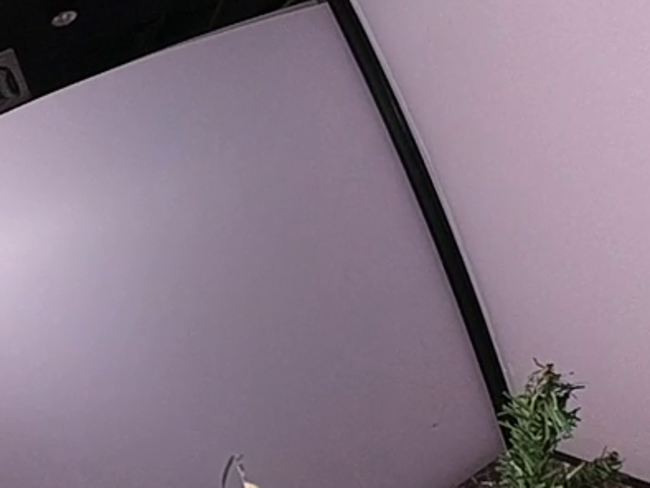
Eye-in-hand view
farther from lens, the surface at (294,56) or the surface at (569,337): The surface at (294,56).
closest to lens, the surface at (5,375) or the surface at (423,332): The surface at (5,375).
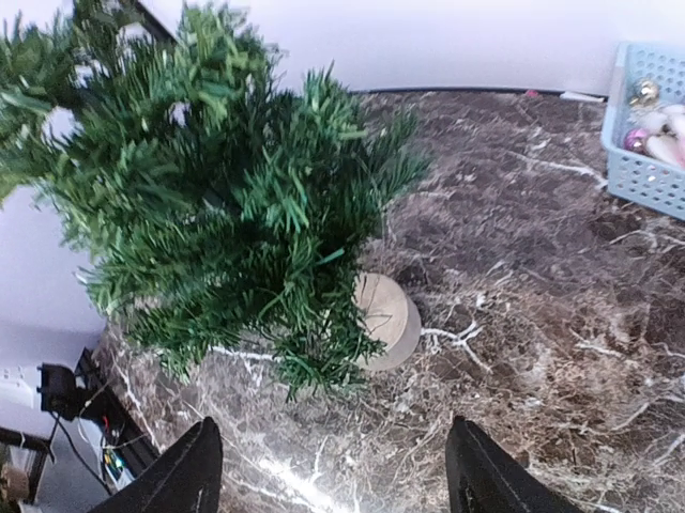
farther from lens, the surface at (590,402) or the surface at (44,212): The surface at (44,212).
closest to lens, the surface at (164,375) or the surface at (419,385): The surface at (419,385).
